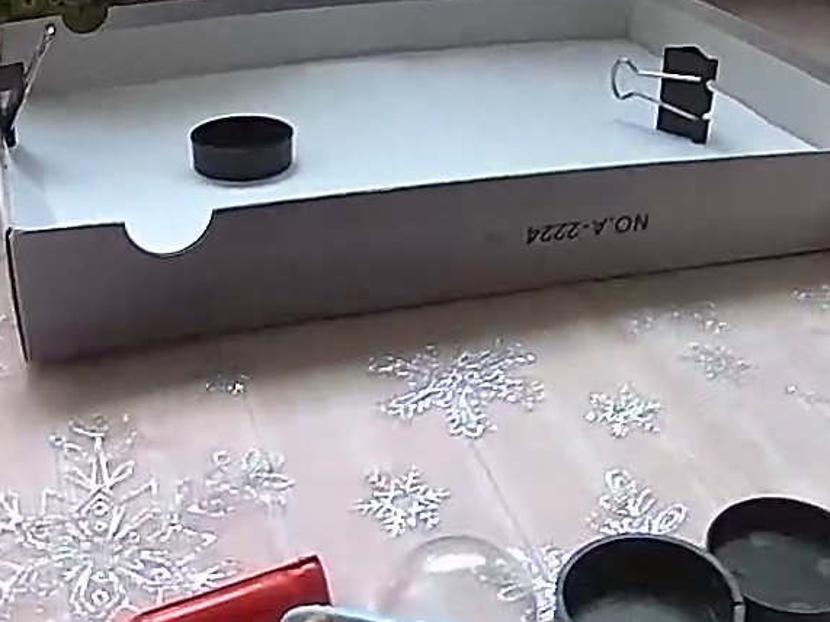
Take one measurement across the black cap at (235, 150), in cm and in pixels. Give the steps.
Actual size: about 3.3 cm
Endpoints: (191, 150), (292, 150)
Size in the image = 292 - 191 = 101 px
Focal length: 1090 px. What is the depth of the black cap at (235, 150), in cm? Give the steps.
Distance from the camera = focal length * actual size / size in the image = 1090 * 3.3 / 101 = 35.6 cm
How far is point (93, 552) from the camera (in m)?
0.204
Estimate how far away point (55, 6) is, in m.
0.439
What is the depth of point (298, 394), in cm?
24.9
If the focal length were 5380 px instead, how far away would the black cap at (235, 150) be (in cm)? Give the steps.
Distance from the camera = focal length * actual size / size in the image = 5380 * 3.3 / 101 = 175.8 cm
